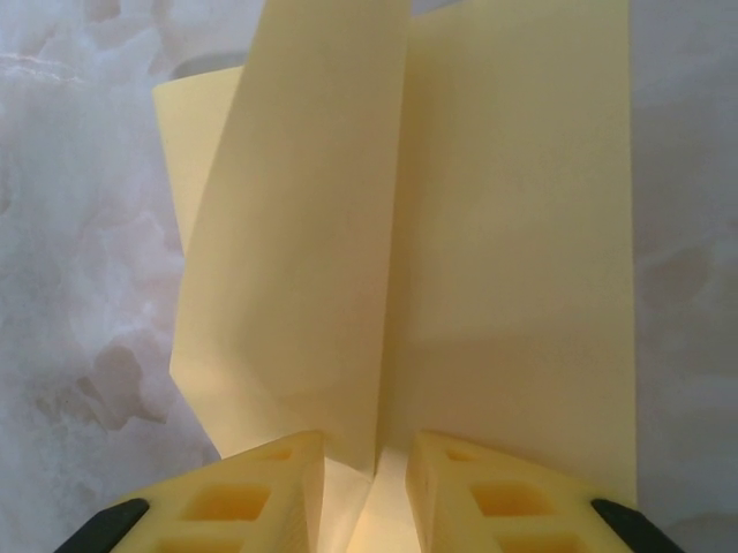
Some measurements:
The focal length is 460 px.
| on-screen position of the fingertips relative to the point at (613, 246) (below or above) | below |
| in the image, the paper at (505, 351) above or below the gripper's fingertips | above |
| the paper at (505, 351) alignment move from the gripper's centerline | 0.9 in right / 1.0 in up |
